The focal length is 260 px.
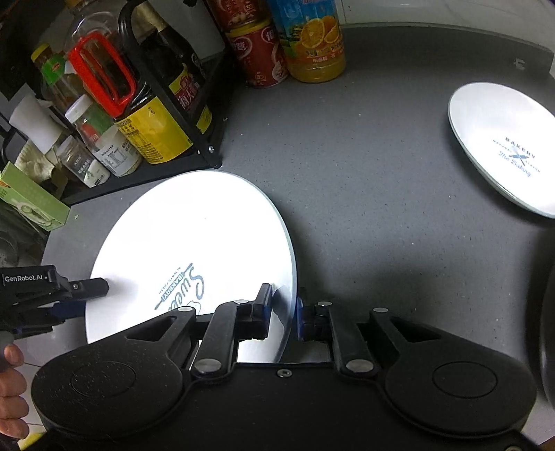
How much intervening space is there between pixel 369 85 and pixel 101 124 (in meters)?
0.333

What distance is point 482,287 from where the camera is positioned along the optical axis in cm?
14.2

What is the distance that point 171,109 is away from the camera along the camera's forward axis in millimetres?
191

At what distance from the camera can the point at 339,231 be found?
0.638ft

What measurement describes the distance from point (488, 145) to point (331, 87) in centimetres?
19.3

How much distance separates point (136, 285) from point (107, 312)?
0.122ft

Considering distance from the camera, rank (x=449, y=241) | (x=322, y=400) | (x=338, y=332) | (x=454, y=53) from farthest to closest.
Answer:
(x=454, y=53), (x=449, y=241), (x=338, y=332), (x=322, y=400)

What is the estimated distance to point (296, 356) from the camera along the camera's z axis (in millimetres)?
160

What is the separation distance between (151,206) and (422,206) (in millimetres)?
220

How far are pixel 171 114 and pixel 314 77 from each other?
18.2 centimetres

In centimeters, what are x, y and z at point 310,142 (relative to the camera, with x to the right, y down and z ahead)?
(2.5, -8.4, 24.4)

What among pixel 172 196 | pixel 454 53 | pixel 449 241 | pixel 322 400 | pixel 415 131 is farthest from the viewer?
pixel 454 53

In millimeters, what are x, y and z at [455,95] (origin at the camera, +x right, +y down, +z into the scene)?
(164, -127, 185)

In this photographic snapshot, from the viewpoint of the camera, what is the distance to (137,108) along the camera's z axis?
0.194 meters

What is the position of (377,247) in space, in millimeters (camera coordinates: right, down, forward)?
(68, 14, 180)

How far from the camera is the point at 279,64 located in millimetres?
288

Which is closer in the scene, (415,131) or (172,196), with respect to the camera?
(172,196)

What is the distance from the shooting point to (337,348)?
0.214 ft

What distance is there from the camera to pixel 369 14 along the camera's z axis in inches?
9.95

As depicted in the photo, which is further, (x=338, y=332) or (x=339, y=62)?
(x=339, y=62)

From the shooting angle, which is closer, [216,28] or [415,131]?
[415,131]

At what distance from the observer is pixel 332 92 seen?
27.3 cm

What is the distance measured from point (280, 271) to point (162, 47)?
0.240 m
